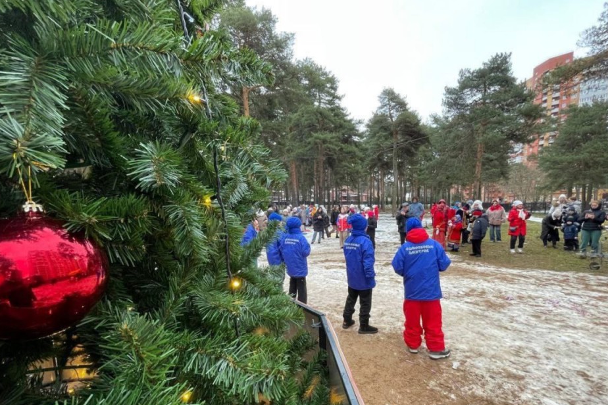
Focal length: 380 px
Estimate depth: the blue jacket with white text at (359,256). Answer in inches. 192.5 inches.
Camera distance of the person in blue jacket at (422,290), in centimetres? 436.8 centimetres.
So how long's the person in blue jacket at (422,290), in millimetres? 1650 millimetres.
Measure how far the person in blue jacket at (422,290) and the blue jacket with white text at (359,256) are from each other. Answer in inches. 36.0 inches.
